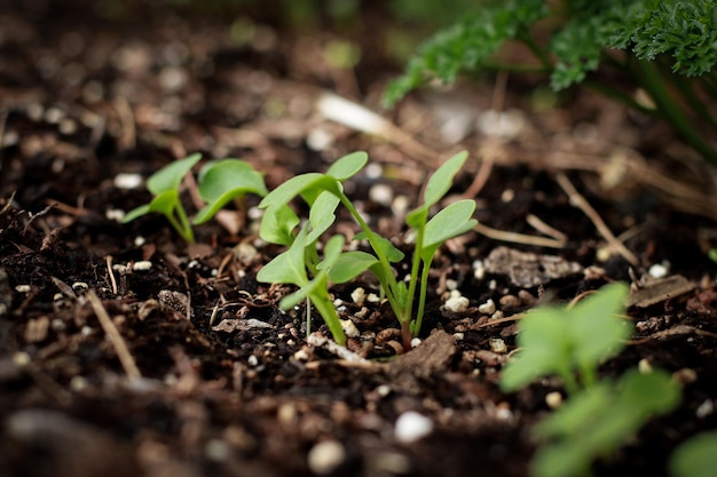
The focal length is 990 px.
Which lies at the greater depth: the small stick on soil at pixel column 518, row 237 or the small green leaf at pixel column 599, row 325? -> It would be the small stick on soil.
Which lies at the greater depth: the dry twig at pixel column 595, row 217 or the pale green stem at pixel column 414, row 275? -> It would be the dry twig.
how long the small stick on soil at pixel column 518, row 237 is? Measure in centimetres. -> It's about 2.5 cm long.
open gripper how much for the small green leaf at pixel column 599, row 325? Measure in centimetres. -> About 1.1 cm across.
What's the small stick on soil at pixel column 518, row 237's width? Measure in centimetres. -> Approximately 0.3 cm.
Tell me the width of the dry twig at pixel column 595, row 217 in the real world. Measure in centimetres. -> It's about 0.3 cm across.
